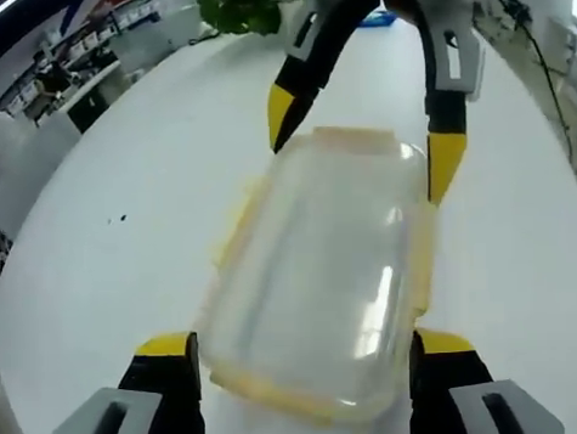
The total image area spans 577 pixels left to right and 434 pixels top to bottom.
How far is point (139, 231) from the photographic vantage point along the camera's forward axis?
0.282m

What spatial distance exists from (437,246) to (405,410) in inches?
5.17

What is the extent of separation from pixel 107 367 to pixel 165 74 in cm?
83.2

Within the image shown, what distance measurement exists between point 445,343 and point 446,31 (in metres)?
0.147

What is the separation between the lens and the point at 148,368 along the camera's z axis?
7.2 cm

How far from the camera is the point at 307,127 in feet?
1.019

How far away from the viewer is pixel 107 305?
23.1 centimetres

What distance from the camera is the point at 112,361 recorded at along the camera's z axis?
7.51 inches

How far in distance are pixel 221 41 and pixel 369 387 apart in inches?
39.65

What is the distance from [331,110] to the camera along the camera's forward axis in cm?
32.1

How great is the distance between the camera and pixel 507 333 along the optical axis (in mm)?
128

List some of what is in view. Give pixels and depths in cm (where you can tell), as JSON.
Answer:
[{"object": "white table", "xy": [124, 263], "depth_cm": 26.0}, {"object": "clear plastic food container", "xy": [318, 275]}]

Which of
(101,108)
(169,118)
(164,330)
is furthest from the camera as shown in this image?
(101,108)

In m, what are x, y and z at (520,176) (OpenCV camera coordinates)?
(0.252, -0.043, 0.193)

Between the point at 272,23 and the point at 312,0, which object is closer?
the point at 312,0

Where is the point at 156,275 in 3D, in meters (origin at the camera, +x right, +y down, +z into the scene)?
(-0.138, 0.060, 0.238)

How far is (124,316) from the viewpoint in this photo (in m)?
0.219

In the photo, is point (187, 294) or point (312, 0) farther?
point (187, 294)
